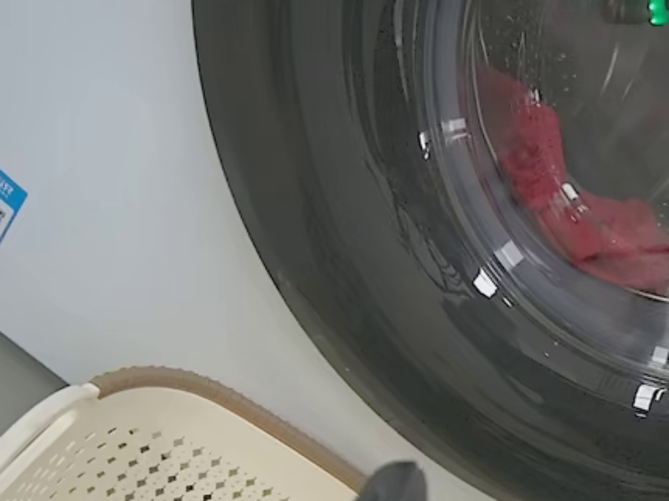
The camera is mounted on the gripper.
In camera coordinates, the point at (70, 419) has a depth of 42.3 cm.
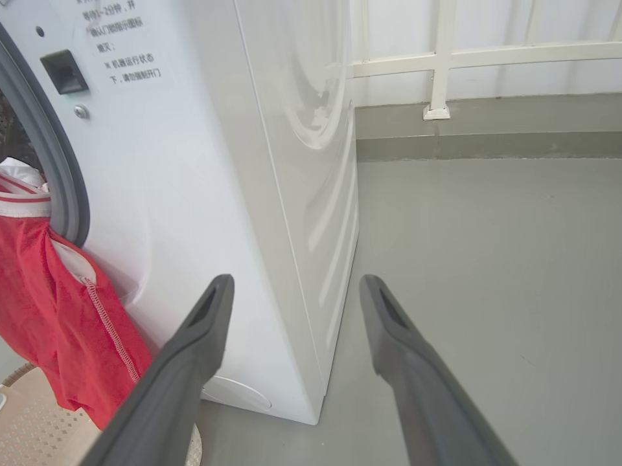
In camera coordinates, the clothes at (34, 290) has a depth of 28.2 cm.
